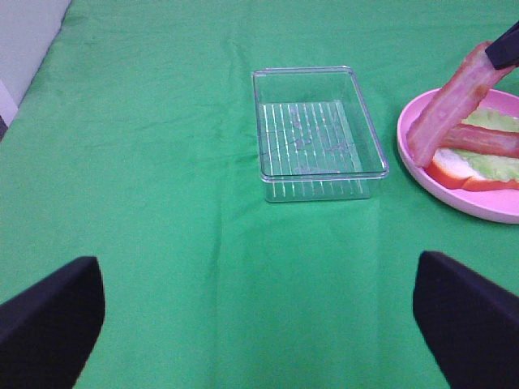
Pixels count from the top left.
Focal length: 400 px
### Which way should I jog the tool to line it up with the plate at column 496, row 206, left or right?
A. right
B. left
A. right

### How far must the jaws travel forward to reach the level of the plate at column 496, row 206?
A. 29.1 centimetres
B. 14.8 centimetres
A. 29.1 centimetres

